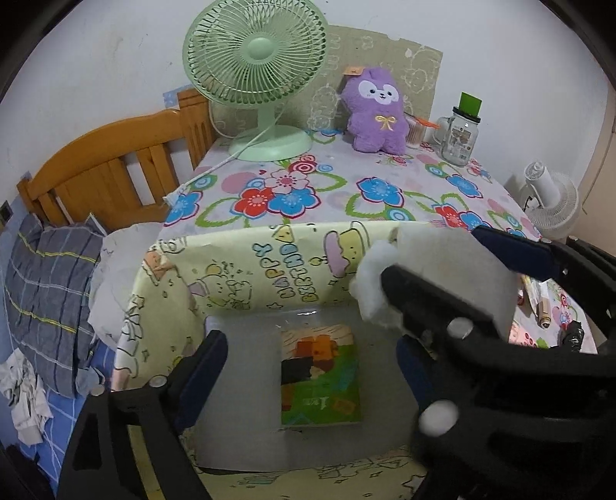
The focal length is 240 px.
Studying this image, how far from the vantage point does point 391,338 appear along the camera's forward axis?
19.1cm

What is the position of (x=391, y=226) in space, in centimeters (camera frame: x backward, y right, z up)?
(-14.7, 5.3, 2.8)

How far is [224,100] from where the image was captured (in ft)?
0.892

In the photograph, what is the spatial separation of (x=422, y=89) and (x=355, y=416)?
0.680 metres

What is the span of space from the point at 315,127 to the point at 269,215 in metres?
0.367

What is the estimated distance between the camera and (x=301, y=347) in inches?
6.30

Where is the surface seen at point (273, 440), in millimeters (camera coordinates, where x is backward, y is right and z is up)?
(-137, -27, -124)

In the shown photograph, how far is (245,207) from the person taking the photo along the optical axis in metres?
0.309

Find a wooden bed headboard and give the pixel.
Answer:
(115, 169)

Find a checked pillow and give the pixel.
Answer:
(46,292)

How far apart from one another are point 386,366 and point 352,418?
63 mm

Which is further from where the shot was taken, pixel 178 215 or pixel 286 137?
pixel 286 137

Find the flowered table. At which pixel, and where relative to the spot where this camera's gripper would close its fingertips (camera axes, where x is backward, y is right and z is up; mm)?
(346,192), offset (-207, 54, 149)

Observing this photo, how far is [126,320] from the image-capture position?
0.094m

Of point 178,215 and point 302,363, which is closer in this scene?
point 302,363

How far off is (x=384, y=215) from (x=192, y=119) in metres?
0.475

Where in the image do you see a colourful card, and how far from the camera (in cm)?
(319, 380), 14.3 cm

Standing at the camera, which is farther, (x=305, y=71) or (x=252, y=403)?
(x=305, y=71)

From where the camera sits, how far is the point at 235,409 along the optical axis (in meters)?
0.150

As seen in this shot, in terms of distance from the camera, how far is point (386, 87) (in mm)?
376

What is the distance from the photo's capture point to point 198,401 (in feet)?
0.240
